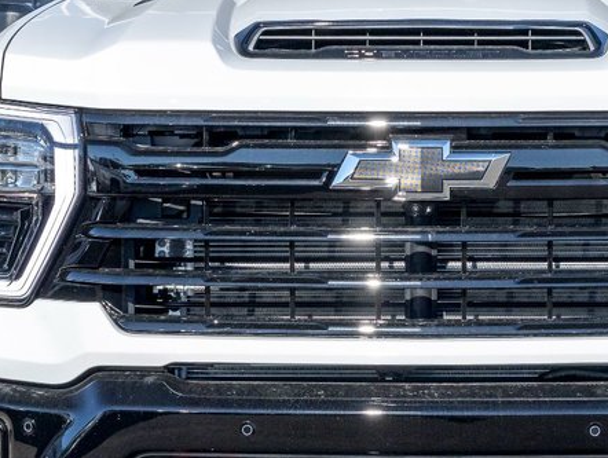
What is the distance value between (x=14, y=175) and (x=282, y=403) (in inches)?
28.6

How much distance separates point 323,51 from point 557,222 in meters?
0.60

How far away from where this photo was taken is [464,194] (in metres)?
4.13

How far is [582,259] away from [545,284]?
12 centimetres

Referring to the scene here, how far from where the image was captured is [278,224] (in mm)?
4214

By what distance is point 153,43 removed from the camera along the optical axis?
14.2 feet

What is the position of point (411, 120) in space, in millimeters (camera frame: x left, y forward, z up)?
(-213, 4129, 215)

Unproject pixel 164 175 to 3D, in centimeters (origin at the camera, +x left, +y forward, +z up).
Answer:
(28, 418, 11)

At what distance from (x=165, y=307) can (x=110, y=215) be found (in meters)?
0.22

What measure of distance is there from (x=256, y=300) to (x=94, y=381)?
0.36 meters

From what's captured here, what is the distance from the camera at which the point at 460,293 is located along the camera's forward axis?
4.21 m

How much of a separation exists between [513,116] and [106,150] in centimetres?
81

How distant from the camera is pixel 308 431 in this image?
4.07 metres

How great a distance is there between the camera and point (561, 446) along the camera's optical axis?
13.3 feet

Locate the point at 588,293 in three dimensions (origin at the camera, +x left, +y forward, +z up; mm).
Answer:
(-575, 4211, -131)

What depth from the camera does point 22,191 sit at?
4.26 metres

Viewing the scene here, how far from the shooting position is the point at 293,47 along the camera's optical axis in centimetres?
442

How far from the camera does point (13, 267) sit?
4253 millimetres
